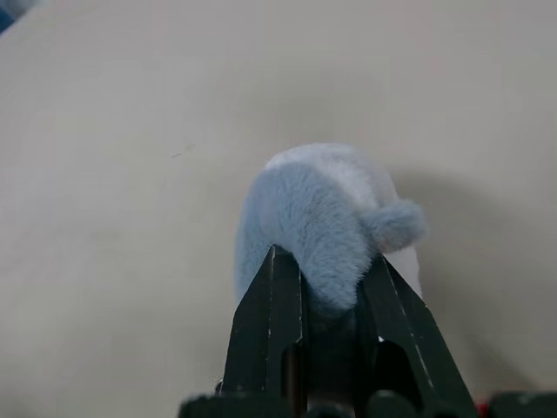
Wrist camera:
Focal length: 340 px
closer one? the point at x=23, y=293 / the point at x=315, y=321 The point at x=315, y=321 is closer.
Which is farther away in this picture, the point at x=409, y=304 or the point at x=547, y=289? The more distant is the point at x=547, y=289.
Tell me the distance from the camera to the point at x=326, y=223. Close to 7.2 centimetres.
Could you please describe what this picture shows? A dark gripper is reaching down to a soft, fuzzy blue and white object, possibly a plush toy, on a plain pale surface.
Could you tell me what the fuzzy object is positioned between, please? The dark gripper's fingers
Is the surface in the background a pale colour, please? Yes, the surface is a pale, off-white or beige colour.
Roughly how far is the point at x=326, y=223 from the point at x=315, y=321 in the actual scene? Just about 2.0 centimetres.
